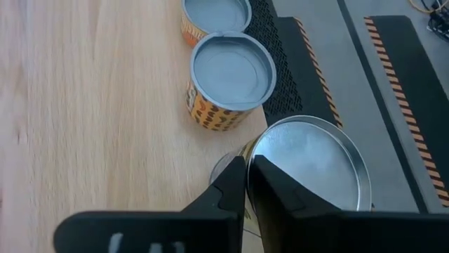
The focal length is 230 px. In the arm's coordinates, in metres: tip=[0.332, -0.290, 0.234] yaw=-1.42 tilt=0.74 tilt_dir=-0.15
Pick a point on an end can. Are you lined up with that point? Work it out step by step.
End can: at (308, 169)
Where the gripper would land if lowered straight down: (212, 186)
Offset right in the picture ≈ 0.028 m
Offset up in the picture ≈ 0.001 m
Picture right, in the arm's axes = (cos(yaw), sin(yaw)) = (cos(-1.42), sin(-1.42)) = (0.150, -0.989)
Picture up, in the arm's axes = (-sin(yaw), cos(yaw)) = (0.989, 0.150)
Move = offset right * picture right + offset up * picture up = 0.028 * (0.150, -0.989) + 0.001 * (0.989, 0.150) = (0.005, -0.028) m
Goal = tip + move = (0.332, -0.290) + (0.005, -0.028) = (0.337, -0.318) m
Length of the move = sqrt(0.005^2 + (-0.028)^2) = 0.028 m
Lined up (within 0.02 m)? 0.028 >= 0.02, so no
